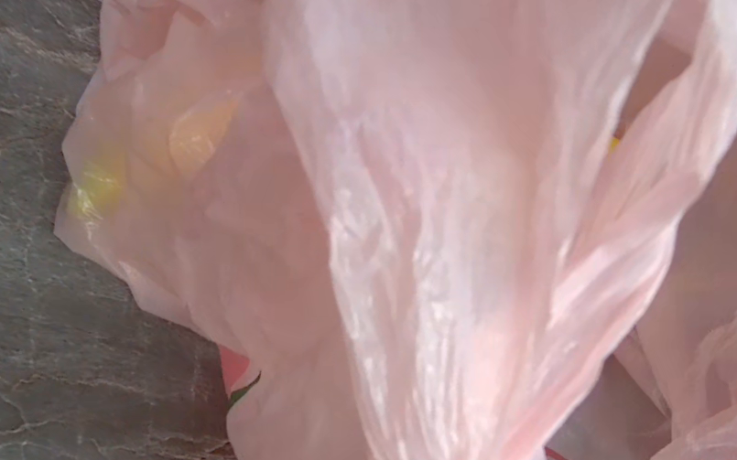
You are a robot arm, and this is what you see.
- closest to lens, pixel [20, 213] or pixel [601, 3]: pixel [601, 3]
- closest to lens, pixel [601, 21] or pixel [157, 341]: pixel [601, 21]
- closest to lens, pixel [469, 198] or pixel [125, 317]: pixel [469, 198]
- pixel [136, 336] depth (from camera): 22.9 cm
- spatial distance pixel [601, 3] to pixel [125, 317]: 20.5 cm
